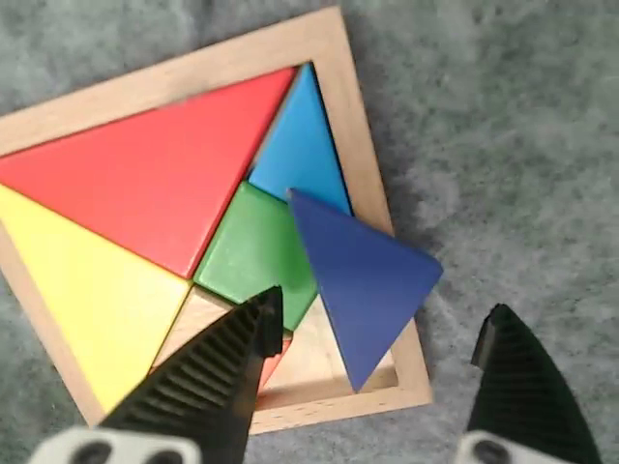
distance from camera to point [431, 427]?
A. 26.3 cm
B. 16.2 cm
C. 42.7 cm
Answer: B
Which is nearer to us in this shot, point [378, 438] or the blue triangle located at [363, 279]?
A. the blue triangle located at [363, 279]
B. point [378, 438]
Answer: A
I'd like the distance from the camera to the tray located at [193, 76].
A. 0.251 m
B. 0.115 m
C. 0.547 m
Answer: B
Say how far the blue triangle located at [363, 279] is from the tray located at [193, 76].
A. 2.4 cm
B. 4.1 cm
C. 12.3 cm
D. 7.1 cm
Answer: D
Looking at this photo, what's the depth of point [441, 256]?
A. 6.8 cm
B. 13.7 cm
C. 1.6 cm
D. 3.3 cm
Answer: B
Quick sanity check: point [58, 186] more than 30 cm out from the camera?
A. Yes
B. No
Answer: B
